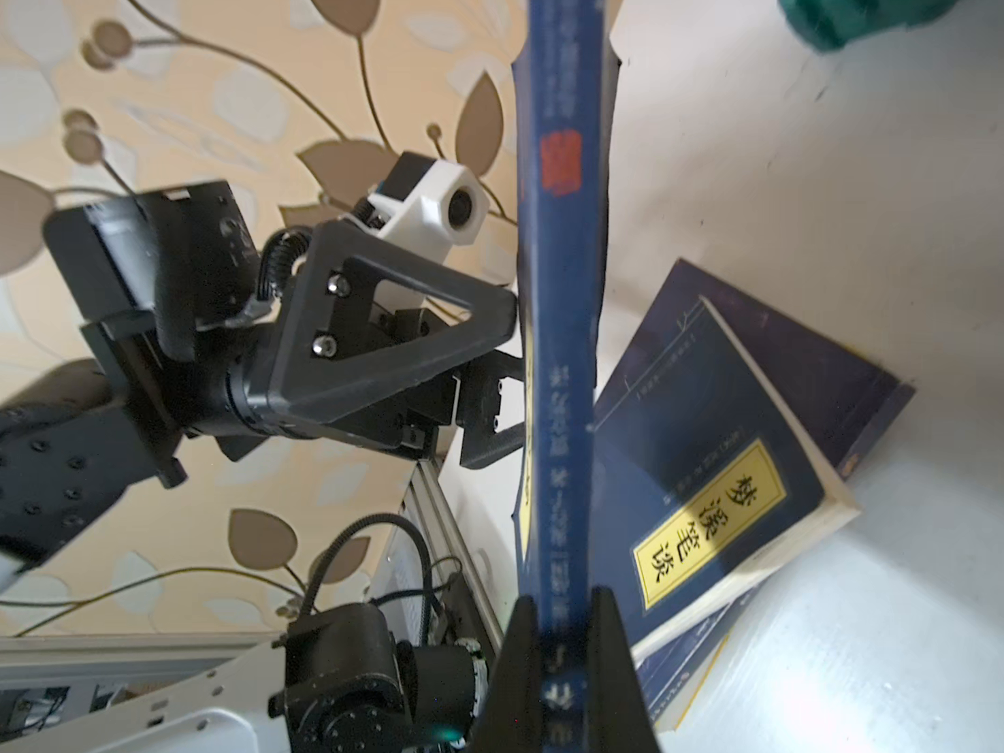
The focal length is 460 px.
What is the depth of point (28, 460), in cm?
19.4
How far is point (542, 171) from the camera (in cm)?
6.2
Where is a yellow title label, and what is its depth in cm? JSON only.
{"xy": [742, 493], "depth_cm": 19.9}
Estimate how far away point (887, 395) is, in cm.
17.7
